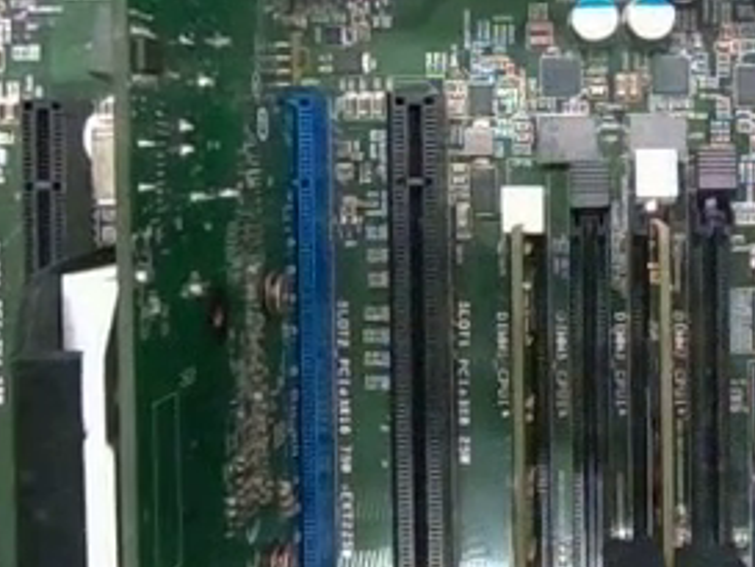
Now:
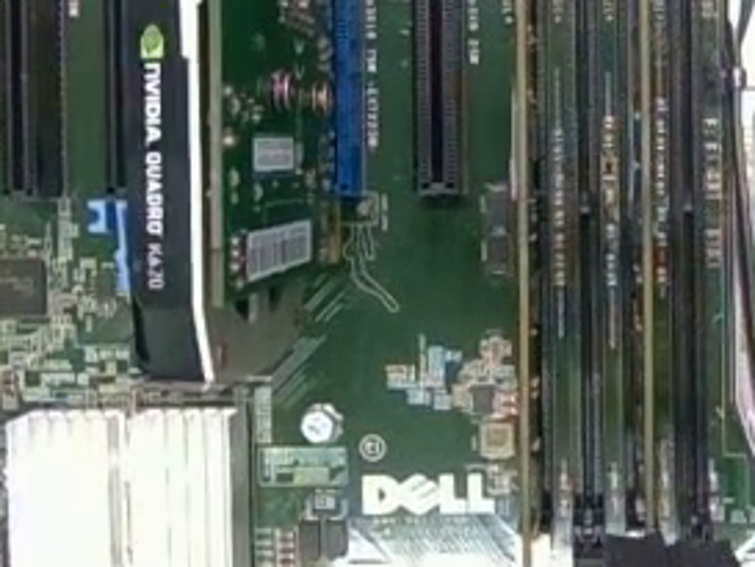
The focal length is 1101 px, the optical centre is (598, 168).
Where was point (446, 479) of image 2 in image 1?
out of view
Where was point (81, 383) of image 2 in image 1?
out of view
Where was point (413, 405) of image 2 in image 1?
out of view
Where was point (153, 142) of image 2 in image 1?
out of view
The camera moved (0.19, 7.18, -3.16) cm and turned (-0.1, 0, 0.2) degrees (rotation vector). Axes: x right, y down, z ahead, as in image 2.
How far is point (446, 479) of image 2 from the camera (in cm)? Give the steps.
Same point in image 1: out of view, so can't triangulate
Estimated depth ≈ 22.0 cm
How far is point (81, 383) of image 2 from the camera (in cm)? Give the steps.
Same point in image 1: out of view, so can't triangulate
Estimated depth ≈ 22.0 cm
